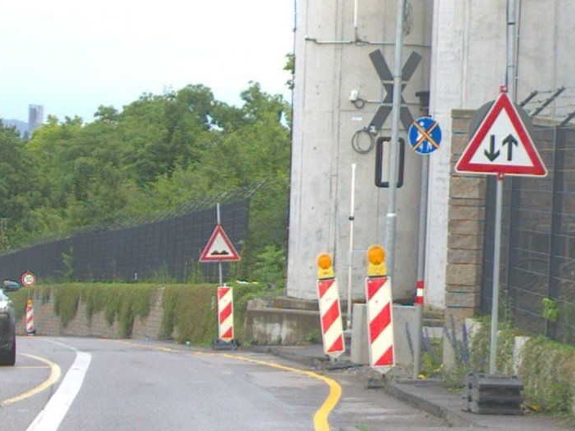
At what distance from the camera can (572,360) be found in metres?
25.6

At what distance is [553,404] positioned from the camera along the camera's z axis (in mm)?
26328

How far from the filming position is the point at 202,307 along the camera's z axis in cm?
7749

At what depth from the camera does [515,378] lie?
2785cm

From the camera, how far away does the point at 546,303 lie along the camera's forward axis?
28.3 metres

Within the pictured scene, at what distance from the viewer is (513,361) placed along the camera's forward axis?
29159 mm
